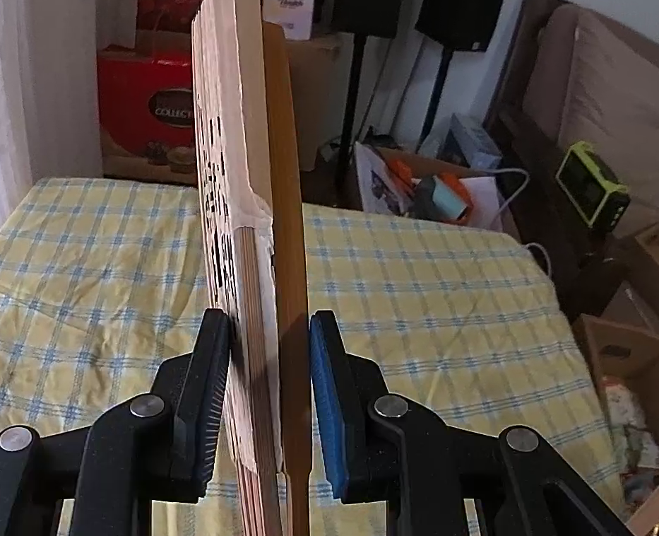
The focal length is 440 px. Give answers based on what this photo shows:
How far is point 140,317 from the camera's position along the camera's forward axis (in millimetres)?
325

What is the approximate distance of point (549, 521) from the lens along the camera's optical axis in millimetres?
54

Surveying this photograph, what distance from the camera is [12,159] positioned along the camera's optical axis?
0.382 meters

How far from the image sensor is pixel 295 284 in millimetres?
117

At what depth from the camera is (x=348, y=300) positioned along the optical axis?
393 millimetres

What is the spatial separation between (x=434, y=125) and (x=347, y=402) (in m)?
1.251

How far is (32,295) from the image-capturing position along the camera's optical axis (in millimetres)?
309

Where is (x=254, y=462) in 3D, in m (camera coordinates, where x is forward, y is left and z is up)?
(0.112, 0.019, -0.054)

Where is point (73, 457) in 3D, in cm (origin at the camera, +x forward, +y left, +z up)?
(6.7, 4.6, -3.8)

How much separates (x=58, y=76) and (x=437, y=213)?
2.236 ft

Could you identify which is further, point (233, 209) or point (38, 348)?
point (38, 348)

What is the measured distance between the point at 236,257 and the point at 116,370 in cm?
22.5

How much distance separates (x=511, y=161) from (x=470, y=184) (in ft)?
0.538

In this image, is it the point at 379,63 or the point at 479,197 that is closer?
the point at 479,197

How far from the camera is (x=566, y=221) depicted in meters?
0.662

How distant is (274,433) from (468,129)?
1114 millimetres

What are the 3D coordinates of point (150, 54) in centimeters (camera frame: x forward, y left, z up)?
(61.1, 28.8, 34.7)

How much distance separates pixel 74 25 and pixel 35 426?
0.483 metres

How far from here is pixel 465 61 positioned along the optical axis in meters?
1.088

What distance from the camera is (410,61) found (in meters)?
1.063

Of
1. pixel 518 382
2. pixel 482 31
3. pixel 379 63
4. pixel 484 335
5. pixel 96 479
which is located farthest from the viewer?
pixel 379 63

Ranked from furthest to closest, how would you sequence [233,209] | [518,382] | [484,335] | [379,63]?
[379,63]
[484,335]
[518,382]
[233,209]

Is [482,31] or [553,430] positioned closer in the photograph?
[553,430]
